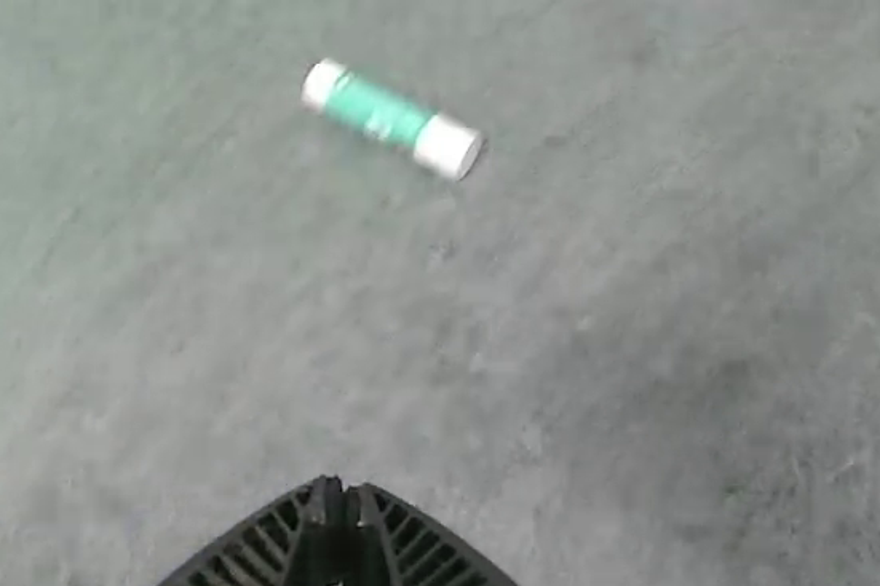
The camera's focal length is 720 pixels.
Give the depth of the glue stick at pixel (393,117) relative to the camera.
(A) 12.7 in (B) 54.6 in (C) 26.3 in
A
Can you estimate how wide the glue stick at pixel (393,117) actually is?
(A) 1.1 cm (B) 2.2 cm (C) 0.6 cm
B
